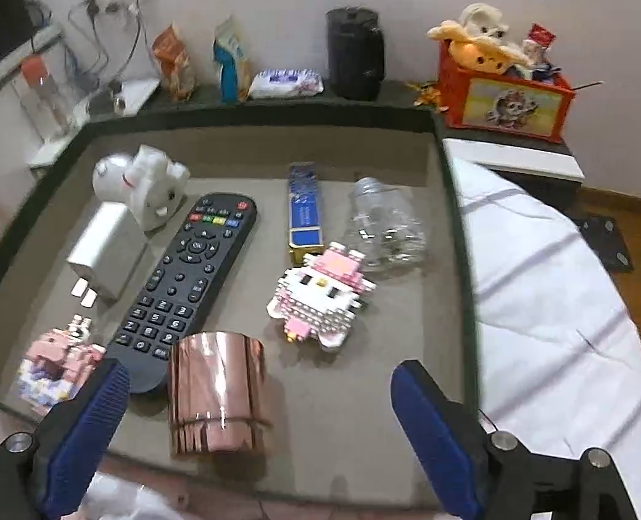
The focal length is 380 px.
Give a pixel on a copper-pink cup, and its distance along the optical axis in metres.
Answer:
[218,400], 0.144 metres

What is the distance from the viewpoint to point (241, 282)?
0.225 metres

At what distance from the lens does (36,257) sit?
0.218m

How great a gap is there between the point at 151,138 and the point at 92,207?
0.077m

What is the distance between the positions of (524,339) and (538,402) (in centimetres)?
3.8

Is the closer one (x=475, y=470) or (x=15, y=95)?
(x=475, y=470)

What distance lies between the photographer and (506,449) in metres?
0.072

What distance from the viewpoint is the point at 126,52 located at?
93.0cm

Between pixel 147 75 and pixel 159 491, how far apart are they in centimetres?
119.5

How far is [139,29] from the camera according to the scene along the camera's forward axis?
0.876 metres

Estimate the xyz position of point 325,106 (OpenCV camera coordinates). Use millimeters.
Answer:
(6, -105, 249)

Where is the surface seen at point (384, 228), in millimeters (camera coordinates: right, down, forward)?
(38, -19, 222)

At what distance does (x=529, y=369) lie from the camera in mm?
187

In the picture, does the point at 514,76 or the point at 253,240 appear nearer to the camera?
the point at 253,240

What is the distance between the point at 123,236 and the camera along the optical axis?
0.214m

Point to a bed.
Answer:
[550,286]

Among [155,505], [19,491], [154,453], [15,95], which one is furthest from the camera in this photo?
[15,95]

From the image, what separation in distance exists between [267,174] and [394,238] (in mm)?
115

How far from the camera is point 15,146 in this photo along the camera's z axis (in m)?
0.761

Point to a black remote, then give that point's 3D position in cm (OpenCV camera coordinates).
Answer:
(182, 283), at (-7.8, 1.4, 20.7)
